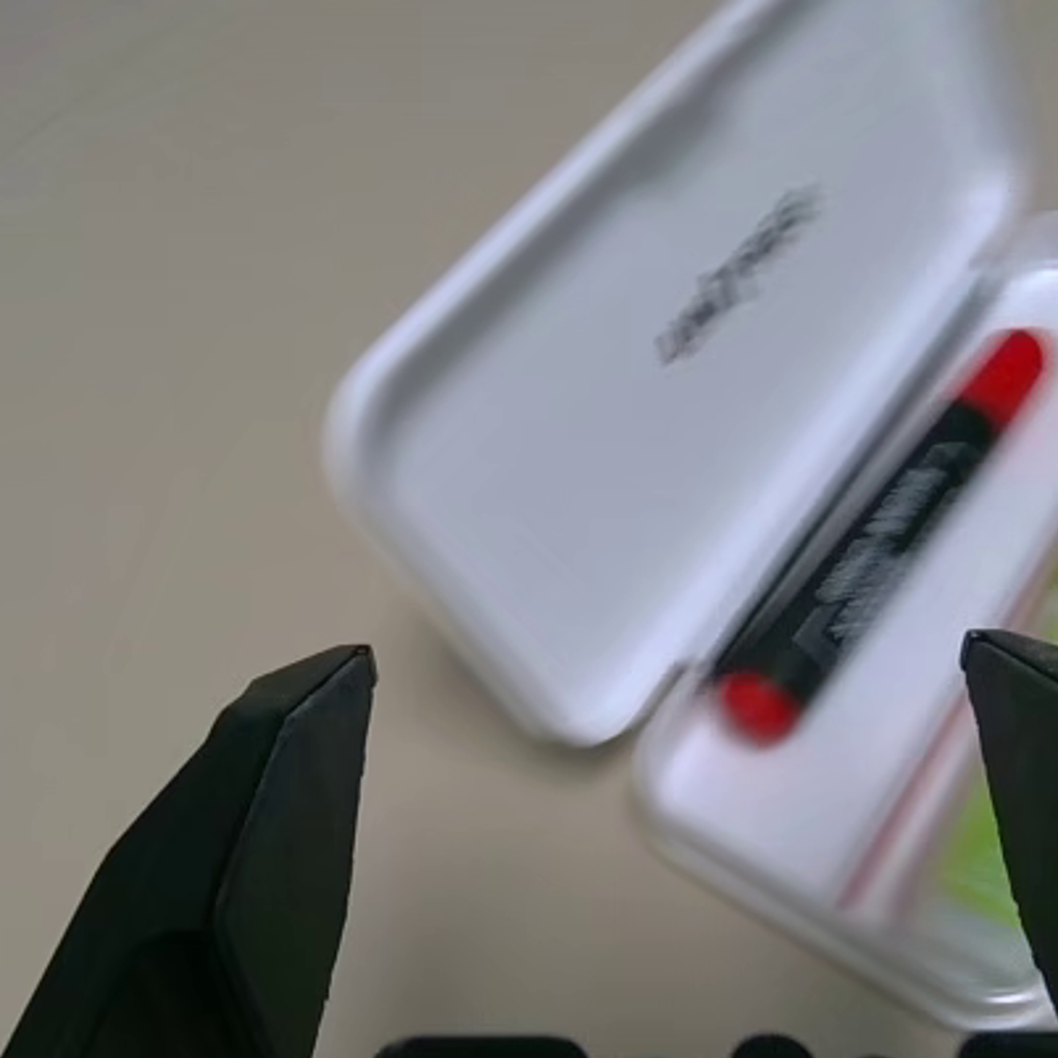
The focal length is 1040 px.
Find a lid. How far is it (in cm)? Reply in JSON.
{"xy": [598, 432], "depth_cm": 19.4}
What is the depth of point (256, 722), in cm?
9.9
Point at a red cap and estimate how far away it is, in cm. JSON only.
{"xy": [756, 704], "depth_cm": 20.4}
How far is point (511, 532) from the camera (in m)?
0.18
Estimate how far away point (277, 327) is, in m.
0.30
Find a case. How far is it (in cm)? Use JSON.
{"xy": [722, 317], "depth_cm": 21.3}
